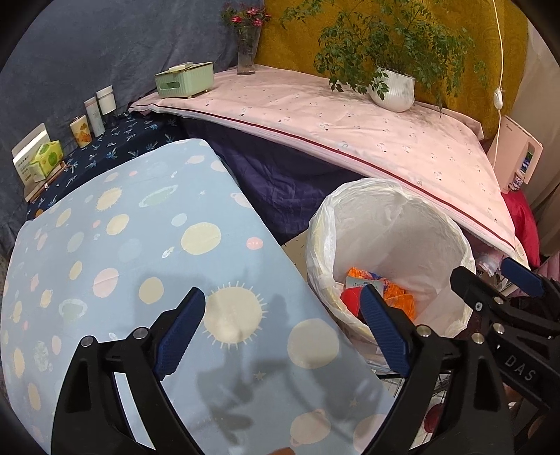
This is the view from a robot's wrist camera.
**Question:** What distance is there between the surface at x=329, y=319 and the blue cloth near x=140, y=265?
**Answer:** approximately 23.3 centimeters

**Question:** At what distance from the camera does the surface at x=329, y=319 appear?
**Answer:** approximately 19.8 centimeters

**Question:** Could you estimate how far the blue cloth near x=140, y=265 is from the camera?
**Answer:** approximately 22.9 centimeters

**Question:** What's the as-the-crow-flies distance from the surface at x=361, y=211 to the surface at x=327, y=79?
**Answer:** approximately 84.5 centimeters

